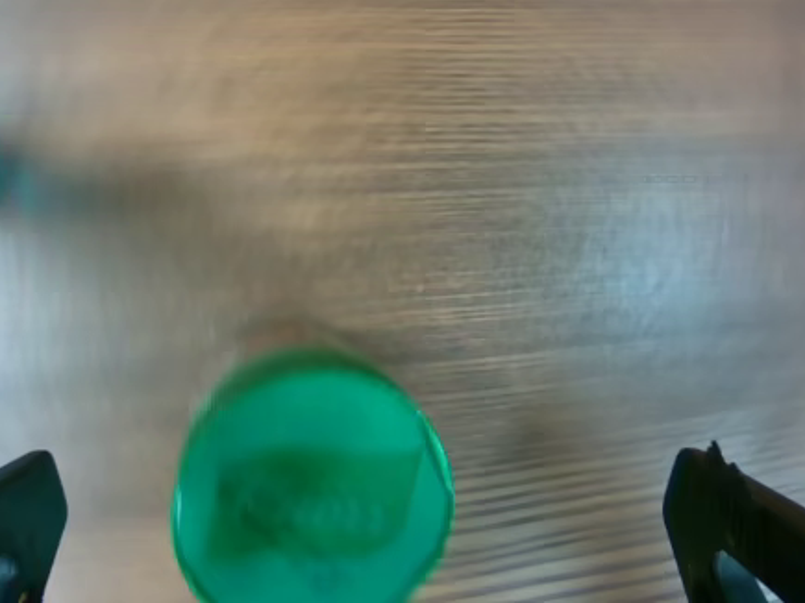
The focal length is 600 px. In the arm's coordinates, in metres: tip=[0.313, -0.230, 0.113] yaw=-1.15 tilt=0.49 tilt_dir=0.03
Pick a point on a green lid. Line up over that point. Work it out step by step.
Green lid: at (311, 513)
Where the gripper would land: (326, 419)
Gap right in the picture ≈ -0.003 m
Gap up in the picture ≈ -0.022 m
Picture right, in the arm's axes = (cos(yaw), sin(yaw)) = (cos(-1.15), sin(-1.15)) = (0.408, -0.913)
Picture up, in the arm's axes = (-sin(yaw), cos(yaw)) = (0.913, 0.408)
Move = gap right · picture right + gap up · picture up = -0.003 · (0.408, -0.913) + (-0.022) · (0.913, 0.408) = (-0.021, -0.006) m
Target = tip + move = (0.313, -0.230) + (-0.021, -0.006) = (0.292, -0.236) m
Length of the move = √((-0.021)² + (-0.006)²) = 0.022 m
Lined up before the move (within 0.02 m)? 0.022 ≥ 0.02, so no
